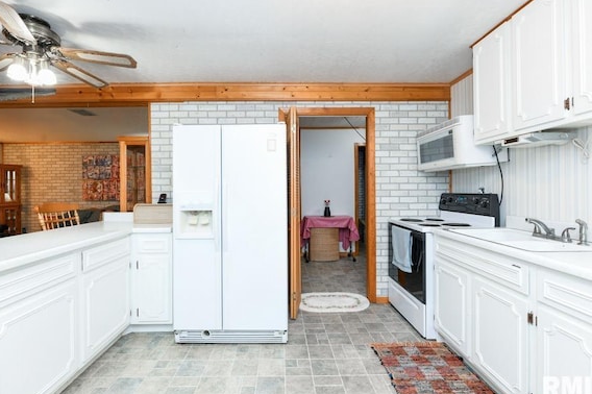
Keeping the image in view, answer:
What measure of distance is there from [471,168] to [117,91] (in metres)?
3.79

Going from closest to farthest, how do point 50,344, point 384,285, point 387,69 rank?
1. point 50,344
2. point 387,69
3. point 384,285

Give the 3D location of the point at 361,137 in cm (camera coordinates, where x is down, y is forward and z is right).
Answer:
(-114, 589, 124)

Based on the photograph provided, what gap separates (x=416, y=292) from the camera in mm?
2780

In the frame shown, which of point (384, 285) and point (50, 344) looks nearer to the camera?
point (50, 344)

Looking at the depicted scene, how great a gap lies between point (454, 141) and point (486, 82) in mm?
533

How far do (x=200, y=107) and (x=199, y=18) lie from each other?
4.89 feet

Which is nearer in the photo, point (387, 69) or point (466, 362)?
point (466, 362)

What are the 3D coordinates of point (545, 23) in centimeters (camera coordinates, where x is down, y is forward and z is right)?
(-99, 171, 143)

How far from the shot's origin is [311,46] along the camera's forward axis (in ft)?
8.15

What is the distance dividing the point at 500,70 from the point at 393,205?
1741mm

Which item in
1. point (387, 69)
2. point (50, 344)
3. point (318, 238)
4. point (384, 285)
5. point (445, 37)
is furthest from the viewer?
point (318, 238)

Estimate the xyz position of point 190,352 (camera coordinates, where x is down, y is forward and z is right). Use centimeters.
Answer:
(122, 255, -82)

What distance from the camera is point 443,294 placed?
7.98 ft

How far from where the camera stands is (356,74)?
3.12 metres

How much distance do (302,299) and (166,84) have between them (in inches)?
111

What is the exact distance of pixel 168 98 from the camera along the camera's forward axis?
345 cm

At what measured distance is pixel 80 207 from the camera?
8.21 m

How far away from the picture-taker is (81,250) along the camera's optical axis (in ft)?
7.16

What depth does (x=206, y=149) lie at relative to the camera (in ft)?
8.44

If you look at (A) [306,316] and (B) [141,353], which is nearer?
(B) [141,353]

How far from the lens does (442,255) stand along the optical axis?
2.45 m

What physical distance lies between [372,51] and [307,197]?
12.0ft
